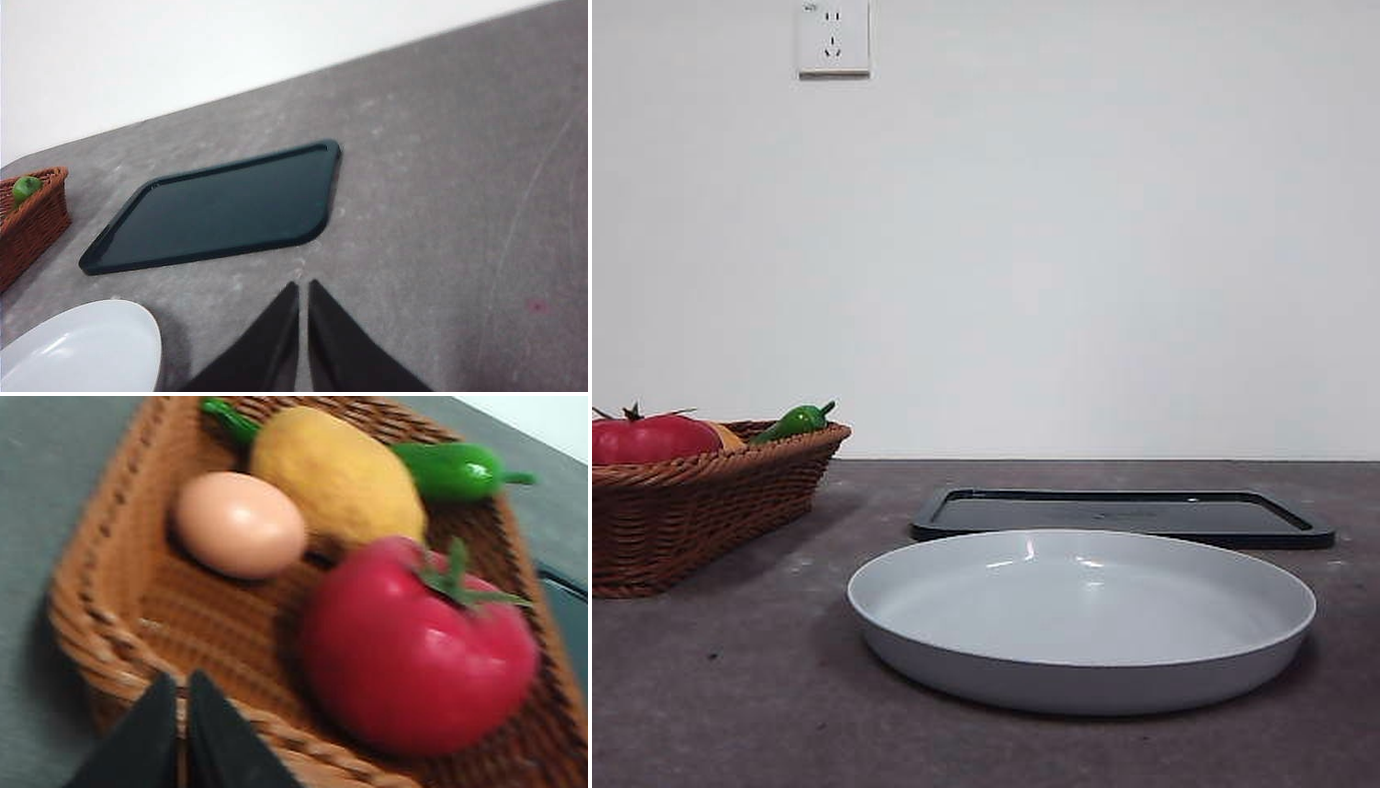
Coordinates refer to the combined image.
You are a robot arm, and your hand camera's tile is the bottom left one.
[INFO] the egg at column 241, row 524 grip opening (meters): 0.04
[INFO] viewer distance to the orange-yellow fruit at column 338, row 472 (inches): 14
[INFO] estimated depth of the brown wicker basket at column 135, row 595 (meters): 0.29
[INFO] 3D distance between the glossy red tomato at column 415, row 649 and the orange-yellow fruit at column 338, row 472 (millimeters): 112
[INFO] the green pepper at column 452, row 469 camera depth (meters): 0.40
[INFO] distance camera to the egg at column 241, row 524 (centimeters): 31
